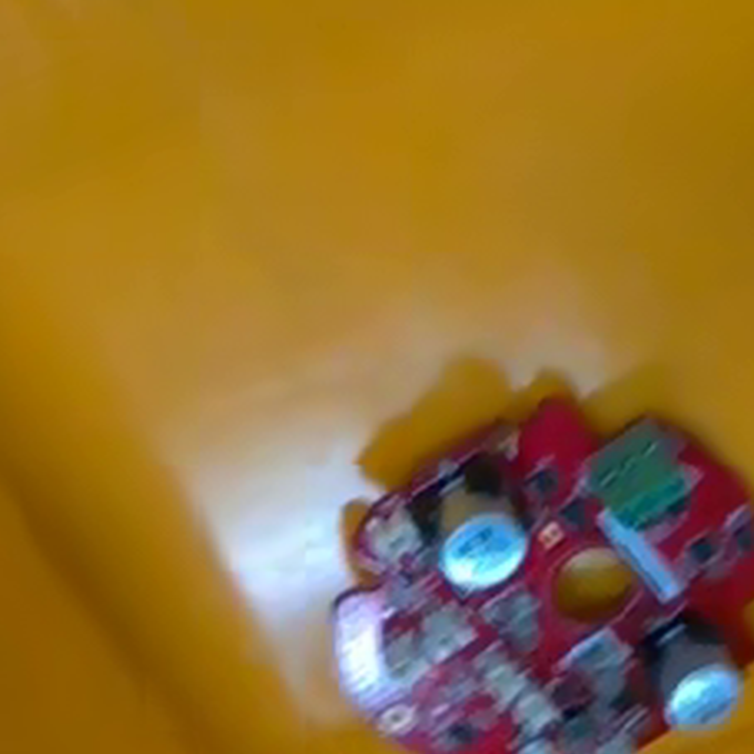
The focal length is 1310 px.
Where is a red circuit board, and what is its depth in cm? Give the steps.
Position in the image: (506, 675)
Edge pixels: (386, 733), (713, 456)
Span in the image = √((713 − 386)² + (733 − 456)²) = 429 px
True span ≈ 9.3 cm
Depth = focal length × true span ÷ span in the image = 1310 × 9.3 ÷ 429 = 28.4 cm
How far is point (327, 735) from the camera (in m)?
0.292
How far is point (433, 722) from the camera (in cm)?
27.6
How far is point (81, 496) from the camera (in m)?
0.257
